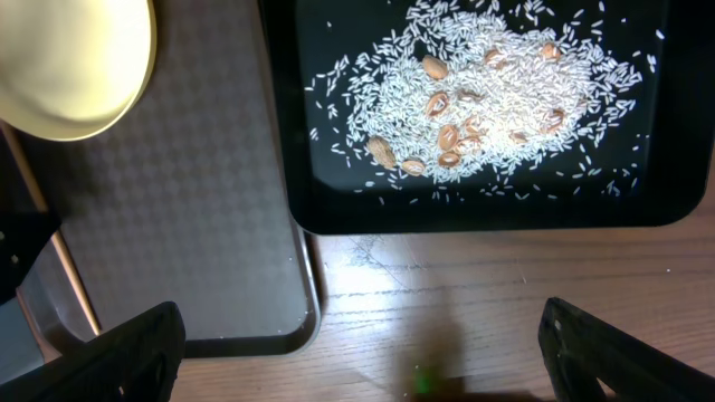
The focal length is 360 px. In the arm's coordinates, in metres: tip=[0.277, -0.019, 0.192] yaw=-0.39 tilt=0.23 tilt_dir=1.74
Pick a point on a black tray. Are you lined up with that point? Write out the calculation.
Black tray: at (671, 118)
Where the gripper would land: (386, 183)
Error right in the picture ≈ 0.193 m
Error up in the picture ≈ 0.052 m
Picture right, in the arm's axes = (cos(yaw), sin(yaw)) = (cos(-0.39), sin(-0.39)) = (0.925, -0.380)
Picture up, in the arm's axes = (-sin(yaw), cos(yaw)) = (0.380, 0.925)
Move = error right × picture right + error up × picture up = 0.193 × (0.925, -0.380) + 0.052 × (0.380, 0.925) = (0.198, -0.025) m
Goal = tip + move = (0.277, -0.019) + (0.198, -0.025) = (0.475, -0.044) m
Length of the move = √(0.198² + (-0.025)²) = 0.200 m
Lined up (within 0.02 m)? 0.200 ≥ 0.02, so no
